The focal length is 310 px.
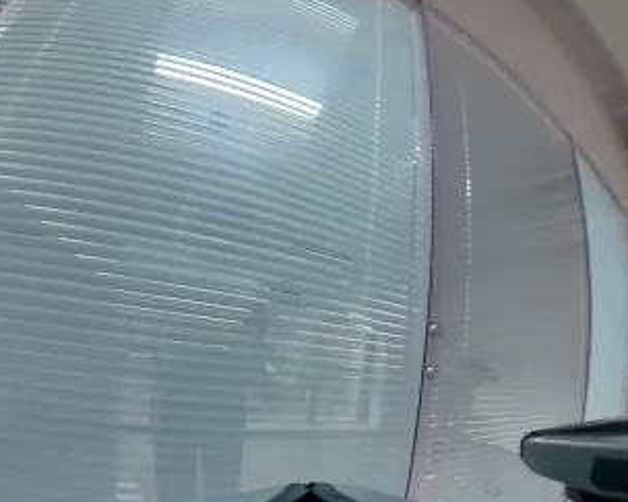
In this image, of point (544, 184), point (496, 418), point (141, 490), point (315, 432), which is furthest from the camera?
point (544, 184)

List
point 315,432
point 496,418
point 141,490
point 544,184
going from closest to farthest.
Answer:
point 141,490, point 315,432, point 496,418, point 544,184

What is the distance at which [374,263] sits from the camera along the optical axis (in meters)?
0.616

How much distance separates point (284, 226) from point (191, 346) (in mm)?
253

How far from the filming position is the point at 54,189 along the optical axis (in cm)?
39.9

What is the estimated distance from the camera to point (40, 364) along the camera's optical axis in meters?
0.329

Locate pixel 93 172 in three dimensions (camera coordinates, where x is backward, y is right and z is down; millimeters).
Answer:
(-430, -330, -136)

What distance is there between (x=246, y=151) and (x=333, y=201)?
0.592 ft

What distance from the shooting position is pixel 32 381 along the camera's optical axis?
0.316 metres

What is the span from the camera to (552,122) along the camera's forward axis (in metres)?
1.231

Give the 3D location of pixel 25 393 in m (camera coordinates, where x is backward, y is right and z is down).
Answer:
(-0.307, -0.407, 0.171)

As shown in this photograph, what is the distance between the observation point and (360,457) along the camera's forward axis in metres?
0.498

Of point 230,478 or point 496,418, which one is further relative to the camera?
point 496,418

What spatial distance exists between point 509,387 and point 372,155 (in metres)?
0.709

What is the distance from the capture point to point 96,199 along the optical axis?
423 mm

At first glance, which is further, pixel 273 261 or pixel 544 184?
pixel 544 184

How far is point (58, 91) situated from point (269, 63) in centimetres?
38.6

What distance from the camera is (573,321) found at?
97.7cm

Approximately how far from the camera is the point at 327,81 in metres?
0.672

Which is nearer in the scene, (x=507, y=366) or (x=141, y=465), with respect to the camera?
(x=141, y=465)

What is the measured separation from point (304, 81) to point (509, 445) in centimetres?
106.3

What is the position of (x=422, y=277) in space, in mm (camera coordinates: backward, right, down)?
(-664, 236, 52)

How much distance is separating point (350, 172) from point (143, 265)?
42.0 centimetres
